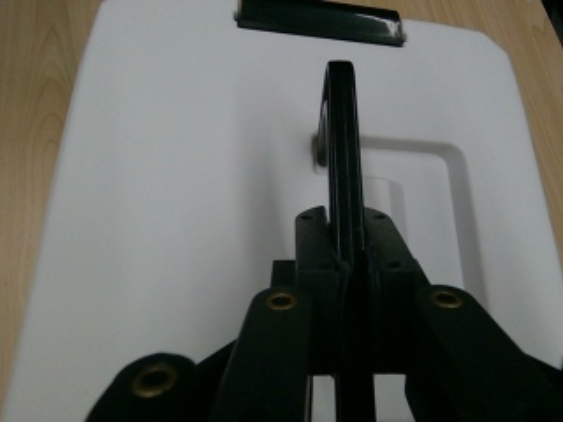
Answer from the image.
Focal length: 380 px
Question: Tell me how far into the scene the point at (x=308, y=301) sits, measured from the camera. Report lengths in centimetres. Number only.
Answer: 7.0

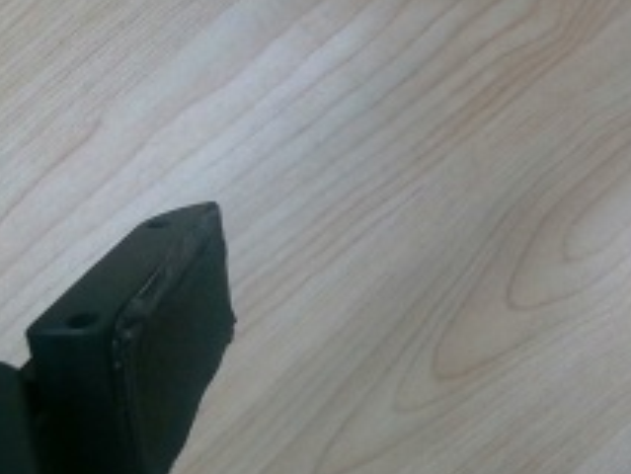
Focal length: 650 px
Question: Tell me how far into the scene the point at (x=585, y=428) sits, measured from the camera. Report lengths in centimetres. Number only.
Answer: 17.5

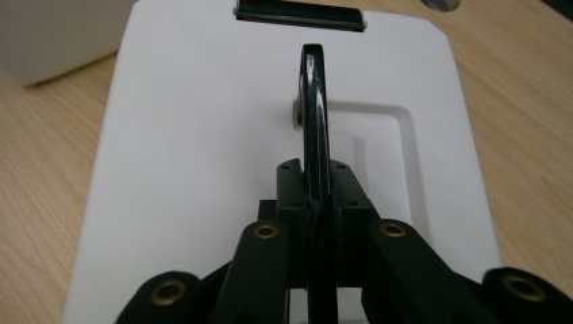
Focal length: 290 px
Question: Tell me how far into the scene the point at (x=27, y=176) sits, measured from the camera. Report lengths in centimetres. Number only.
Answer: 18.5

